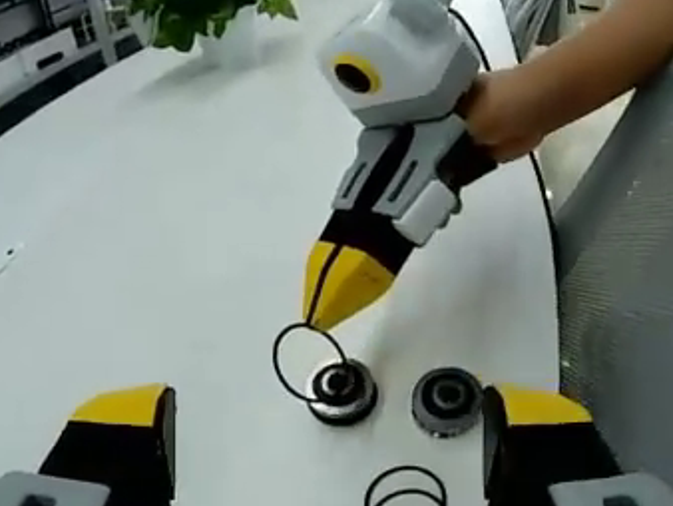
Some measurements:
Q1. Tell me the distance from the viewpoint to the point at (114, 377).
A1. 28.7 centimeters.

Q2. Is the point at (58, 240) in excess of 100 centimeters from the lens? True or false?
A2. False.

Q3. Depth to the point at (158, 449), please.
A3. 8.4 centimeters.

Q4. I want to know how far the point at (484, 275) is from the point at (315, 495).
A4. 20.5 centimeters.

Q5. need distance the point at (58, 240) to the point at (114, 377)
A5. 24.6 centimeters.

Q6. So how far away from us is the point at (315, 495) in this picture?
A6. 21.4 centimeters.

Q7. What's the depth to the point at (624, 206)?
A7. 26.4 centimeters.

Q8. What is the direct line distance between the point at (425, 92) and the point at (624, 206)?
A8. 19.1 centimeters.

